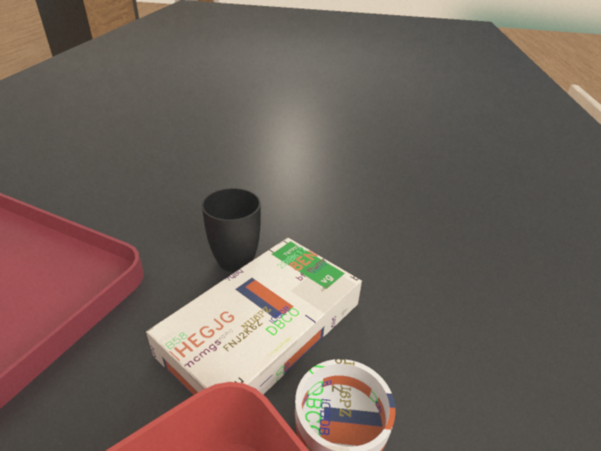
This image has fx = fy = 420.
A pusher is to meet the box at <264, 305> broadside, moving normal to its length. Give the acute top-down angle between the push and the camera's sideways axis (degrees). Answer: 39°
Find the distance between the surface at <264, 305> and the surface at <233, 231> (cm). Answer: 6.4 cm
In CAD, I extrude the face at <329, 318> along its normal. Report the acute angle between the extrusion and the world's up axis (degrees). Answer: 90°
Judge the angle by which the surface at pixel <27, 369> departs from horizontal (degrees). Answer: 90°
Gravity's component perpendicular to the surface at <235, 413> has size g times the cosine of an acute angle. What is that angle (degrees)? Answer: 90°
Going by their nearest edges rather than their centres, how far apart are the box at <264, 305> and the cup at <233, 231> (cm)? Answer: 1.2 cm
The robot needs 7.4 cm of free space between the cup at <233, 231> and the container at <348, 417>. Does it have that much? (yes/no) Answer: Yes
